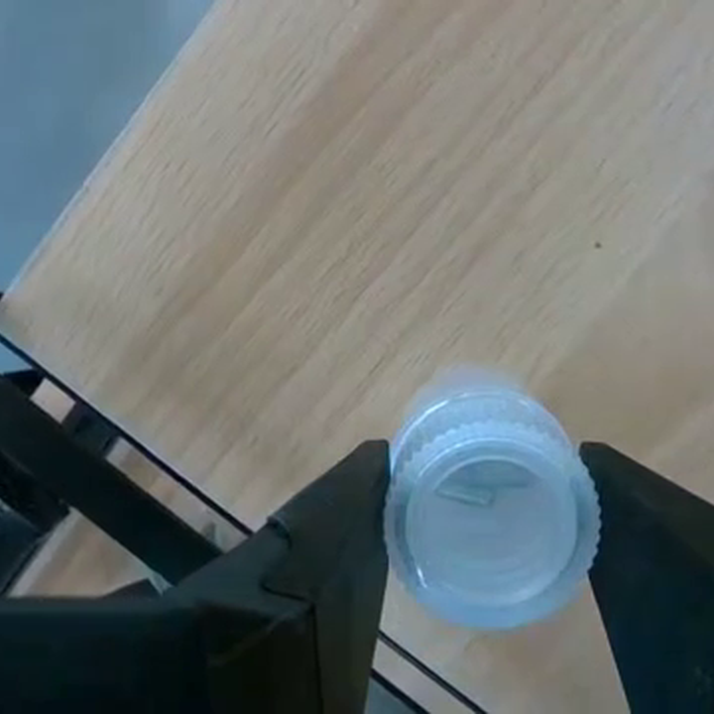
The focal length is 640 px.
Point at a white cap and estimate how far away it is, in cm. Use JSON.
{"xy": [492, 514], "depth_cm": 9.1}
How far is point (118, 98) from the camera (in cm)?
113.7
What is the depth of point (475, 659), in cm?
15.3
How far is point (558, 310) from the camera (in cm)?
14.9
